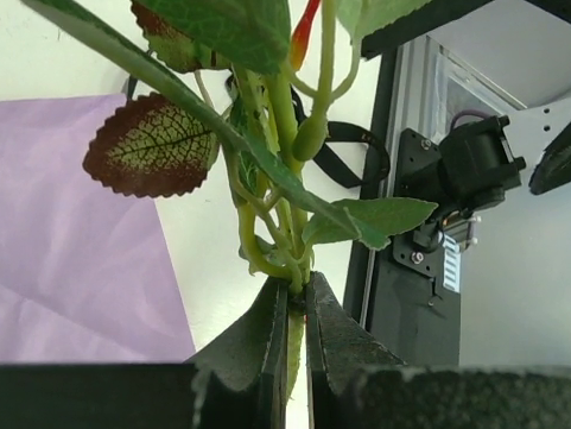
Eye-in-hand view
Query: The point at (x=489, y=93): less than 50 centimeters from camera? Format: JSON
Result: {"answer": false}
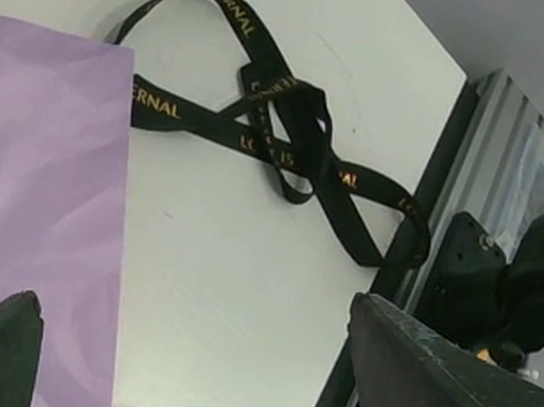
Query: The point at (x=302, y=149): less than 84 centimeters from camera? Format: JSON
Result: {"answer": true}
